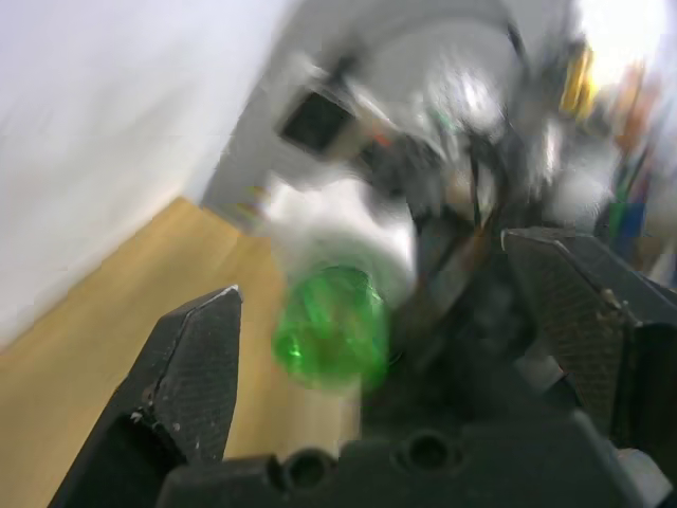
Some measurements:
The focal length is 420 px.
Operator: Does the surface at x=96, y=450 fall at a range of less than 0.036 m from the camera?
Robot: No
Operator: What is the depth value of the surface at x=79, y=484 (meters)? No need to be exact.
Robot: 0.06
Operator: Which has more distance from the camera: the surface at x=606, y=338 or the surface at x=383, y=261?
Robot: surface at x=383, y=261
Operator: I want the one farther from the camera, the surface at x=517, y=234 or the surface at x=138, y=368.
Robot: surface at x=517, y=234
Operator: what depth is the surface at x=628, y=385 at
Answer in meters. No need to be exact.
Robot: 0.07
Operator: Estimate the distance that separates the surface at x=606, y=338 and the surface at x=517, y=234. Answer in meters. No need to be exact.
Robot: 0.04
